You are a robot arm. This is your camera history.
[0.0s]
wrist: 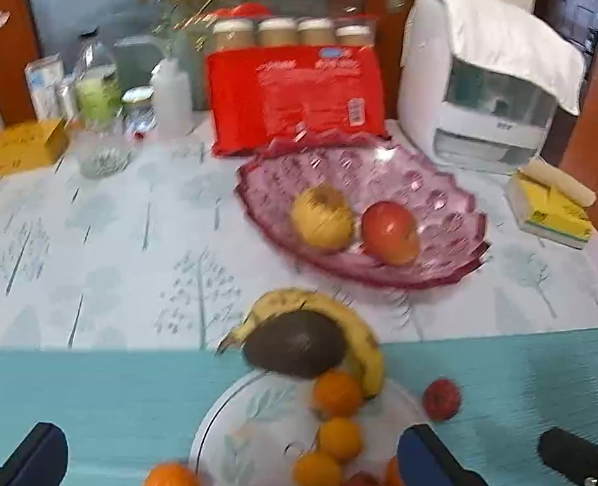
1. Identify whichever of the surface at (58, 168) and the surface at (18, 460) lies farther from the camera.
the surface at (58, 168)
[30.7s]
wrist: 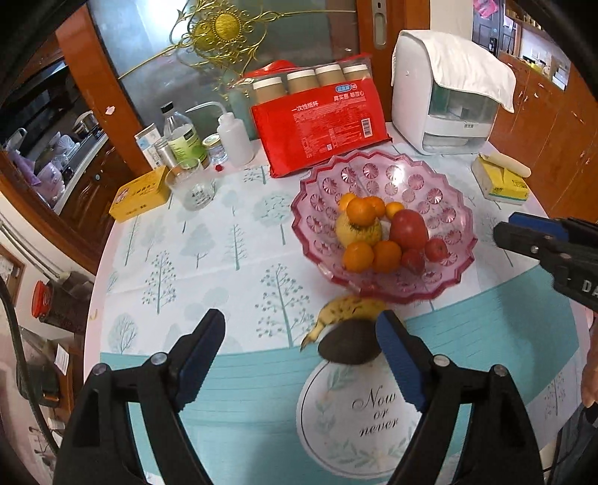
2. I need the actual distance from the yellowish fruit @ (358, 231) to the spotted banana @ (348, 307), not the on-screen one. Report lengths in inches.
4.0 inches
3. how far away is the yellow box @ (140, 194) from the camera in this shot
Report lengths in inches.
17.7 inches
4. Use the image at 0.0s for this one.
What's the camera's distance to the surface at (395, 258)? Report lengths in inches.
15.9 inches
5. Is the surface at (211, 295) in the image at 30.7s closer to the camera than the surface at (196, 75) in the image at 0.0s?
yes
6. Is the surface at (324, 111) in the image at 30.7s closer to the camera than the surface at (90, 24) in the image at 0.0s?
yes
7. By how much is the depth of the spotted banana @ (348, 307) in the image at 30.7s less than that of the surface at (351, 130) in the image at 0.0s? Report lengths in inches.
12.9 inches
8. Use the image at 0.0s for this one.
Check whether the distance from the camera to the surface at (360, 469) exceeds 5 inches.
yes
